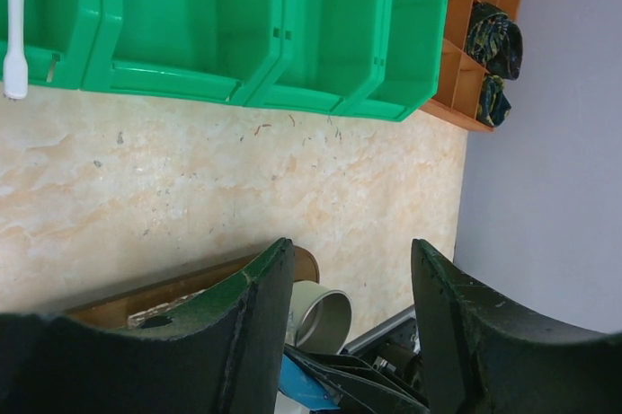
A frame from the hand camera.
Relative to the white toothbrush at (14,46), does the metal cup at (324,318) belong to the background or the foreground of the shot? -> the background
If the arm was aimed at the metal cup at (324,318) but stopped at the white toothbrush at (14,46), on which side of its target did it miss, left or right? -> left
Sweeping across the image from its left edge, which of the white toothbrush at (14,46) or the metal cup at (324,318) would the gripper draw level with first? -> the white toothbrush
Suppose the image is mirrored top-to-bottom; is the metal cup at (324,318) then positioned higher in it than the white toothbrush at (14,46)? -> yes
